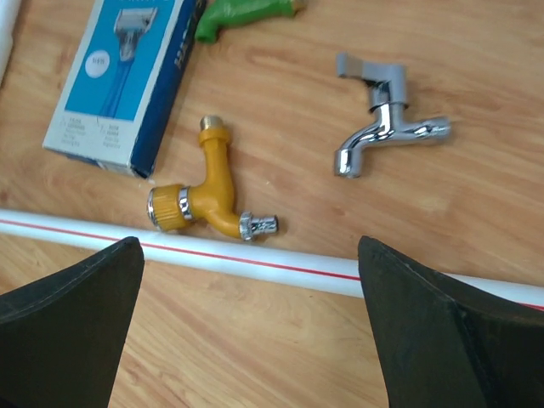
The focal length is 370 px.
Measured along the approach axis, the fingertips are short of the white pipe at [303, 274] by 4 centimetres.
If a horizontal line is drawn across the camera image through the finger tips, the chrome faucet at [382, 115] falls above it.
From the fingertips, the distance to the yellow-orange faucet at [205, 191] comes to 15 centimetres.
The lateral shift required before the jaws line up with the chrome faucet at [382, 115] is 10 centimetres right.
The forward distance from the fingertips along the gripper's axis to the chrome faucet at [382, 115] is 13 centimetres.
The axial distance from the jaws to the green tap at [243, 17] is 26 centimetres.
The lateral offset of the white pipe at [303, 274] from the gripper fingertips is 4 centimetres right.
